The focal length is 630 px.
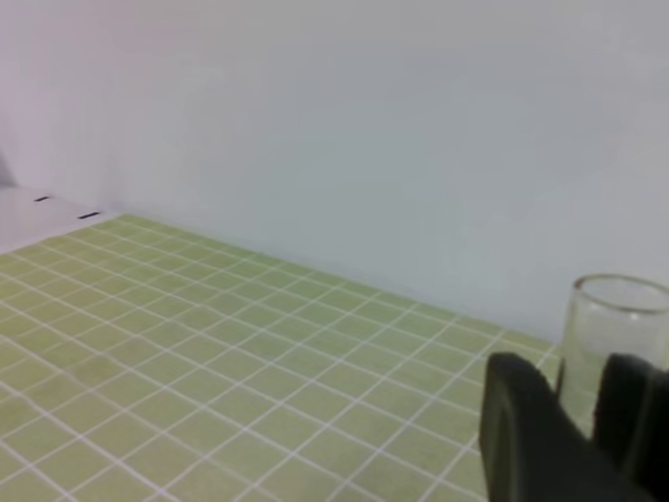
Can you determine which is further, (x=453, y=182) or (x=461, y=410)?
(x=453, y=182)

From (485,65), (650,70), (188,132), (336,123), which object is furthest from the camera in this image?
(188,132)

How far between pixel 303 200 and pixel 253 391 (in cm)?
27.0

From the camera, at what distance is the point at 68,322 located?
25.28 inches

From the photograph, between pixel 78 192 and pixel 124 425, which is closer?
pixel 124 425

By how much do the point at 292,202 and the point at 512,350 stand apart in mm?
302

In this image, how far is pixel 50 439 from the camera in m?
0.47

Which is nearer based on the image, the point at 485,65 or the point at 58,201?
the point at 485,65

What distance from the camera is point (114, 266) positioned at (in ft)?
2.54

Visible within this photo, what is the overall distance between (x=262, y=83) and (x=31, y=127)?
0.54m

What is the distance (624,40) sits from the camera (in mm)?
463

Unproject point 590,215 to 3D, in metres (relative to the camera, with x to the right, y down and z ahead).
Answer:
(0.219, -0.044, 0.525)

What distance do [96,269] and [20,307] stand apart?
0.11 m

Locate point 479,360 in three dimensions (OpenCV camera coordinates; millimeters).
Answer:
(136, 79, 557)

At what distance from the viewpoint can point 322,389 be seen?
0.52 m

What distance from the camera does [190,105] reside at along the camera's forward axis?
78.5 centimetres

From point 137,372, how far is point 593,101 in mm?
432

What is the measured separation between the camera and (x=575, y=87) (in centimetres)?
49.7

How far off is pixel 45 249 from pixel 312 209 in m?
0.37

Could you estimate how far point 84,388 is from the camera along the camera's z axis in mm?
533

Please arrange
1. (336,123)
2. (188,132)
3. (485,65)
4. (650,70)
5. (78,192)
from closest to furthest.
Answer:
(650,70) → (485,65) → (336,123) → (188,132) → (78,192)

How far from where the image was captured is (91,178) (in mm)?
984

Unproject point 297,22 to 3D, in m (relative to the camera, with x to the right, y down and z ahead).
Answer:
(-0.026, -0.248, 0.642)
